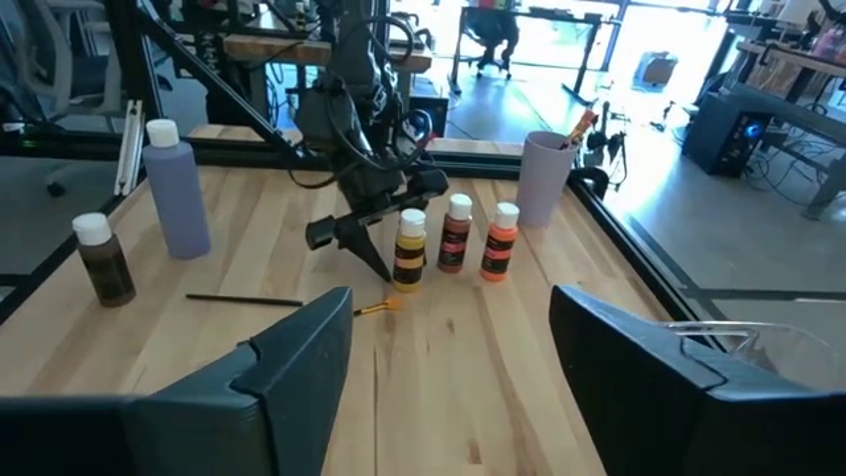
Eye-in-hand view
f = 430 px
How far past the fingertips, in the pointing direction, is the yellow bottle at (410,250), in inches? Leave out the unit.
13.8
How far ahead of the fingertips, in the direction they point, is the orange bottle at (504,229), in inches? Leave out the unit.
15.0
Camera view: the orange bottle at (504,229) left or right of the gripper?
right
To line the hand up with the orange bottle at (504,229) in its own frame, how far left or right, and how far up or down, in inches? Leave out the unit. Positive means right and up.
[3.4, -4.6]
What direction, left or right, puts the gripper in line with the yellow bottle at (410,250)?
left
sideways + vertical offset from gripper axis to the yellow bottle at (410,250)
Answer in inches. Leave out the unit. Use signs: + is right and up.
[-0.9, -5.2]
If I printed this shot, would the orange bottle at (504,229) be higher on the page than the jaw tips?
yes
